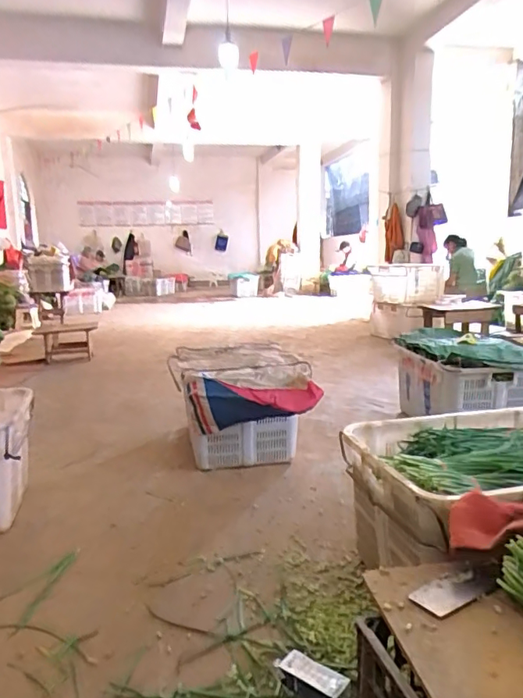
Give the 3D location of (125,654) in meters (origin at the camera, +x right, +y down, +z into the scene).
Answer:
(-0.290, 0.650, 1.113)

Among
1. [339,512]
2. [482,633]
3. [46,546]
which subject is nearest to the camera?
[482,633]

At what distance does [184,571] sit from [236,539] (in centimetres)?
19.7

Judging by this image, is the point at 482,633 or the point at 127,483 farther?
the point at 127,483

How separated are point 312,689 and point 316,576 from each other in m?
0.403

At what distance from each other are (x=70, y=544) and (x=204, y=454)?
2.058 feet

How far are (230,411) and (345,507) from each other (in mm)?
542

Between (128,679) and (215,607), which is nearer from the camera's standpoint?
(128,679)

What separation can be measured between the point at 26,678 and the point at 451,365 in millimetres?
1763

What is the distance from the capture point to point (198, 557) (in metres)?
1.459

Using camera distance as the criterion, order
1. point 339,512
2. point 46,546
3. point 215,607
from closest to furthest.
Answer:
point 215,607
point 46,546
point 339,512

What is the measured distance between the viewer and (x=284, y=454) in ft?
6.596

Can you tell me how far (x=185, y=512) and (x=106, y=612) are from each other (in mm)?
502

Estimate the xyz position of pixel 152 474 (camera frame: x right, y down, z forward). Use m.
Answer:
(-0.422, 0.486, 2.028)

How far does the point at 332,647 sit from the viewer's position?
43.80 inches

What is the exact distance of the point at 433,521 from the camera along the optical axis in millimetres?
1003

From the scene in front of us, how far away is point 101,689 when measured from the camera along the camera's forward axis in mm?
1028

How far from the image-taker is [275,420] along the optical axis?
1.965m

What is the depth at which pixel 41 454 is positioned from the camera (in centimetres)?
226.8

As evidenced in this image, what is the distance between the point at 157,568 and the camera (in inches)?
56.19

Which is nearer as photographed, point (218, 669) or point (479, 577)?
point (479, 577)

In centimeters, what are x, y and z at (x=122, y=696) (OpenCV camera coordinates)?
(-26.9, 67.1, 100.9)

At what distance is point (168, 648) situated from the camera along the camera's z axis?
44.51 inches
